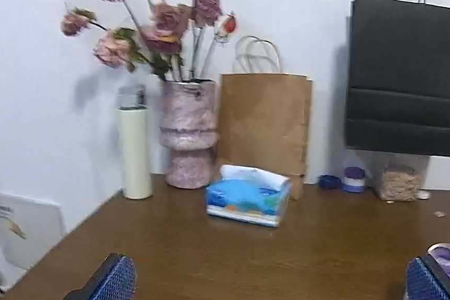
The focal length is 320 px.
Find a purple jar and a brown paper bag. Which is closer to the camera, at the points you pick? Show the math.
Purple jar: at (449, 255), depth ≈ 30.6 cm
Brown paper bag: at (264, 109), depth ≈ 68.3 cm
Compare the depths: 30.6 < 68.3
Answer: purple jar
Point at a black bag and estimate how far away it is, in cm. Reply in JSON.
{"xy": [406, 48], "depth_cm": 57.9}
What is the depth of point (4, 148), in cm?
81.9
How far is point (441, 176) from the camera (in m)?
0.772
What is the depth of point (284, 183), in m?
0.580
